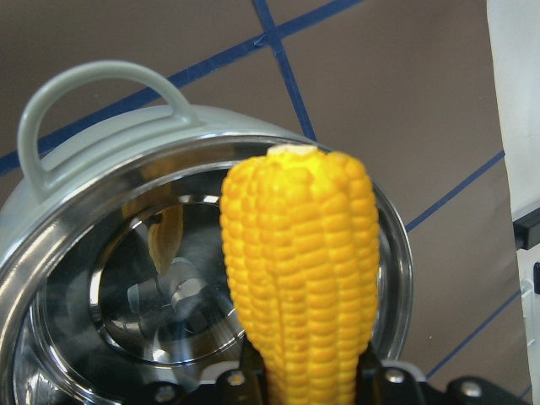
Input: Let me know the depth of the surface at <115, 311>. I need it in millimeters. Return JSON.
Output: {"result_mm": 263}
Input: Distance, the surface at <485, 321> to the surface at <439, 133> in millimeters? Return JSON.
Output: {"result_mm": 307}
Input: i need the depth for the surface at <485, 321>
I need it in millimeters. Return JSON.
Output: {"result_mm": 552}
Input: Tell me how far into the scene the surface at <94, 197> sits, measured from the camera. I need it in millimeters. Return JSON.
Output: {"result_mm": 153}
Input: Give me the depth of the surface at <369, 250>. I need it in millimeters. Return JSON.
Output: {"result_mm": 116}
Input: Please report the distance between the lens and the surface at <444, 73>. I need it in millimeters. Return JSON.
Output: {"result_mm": 393}
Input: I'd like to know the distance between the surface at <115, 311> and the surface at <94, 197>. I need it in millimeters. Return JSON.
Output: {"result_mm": 139}
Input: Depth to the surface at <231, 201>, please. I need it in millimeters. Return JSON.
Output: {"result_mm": 117}
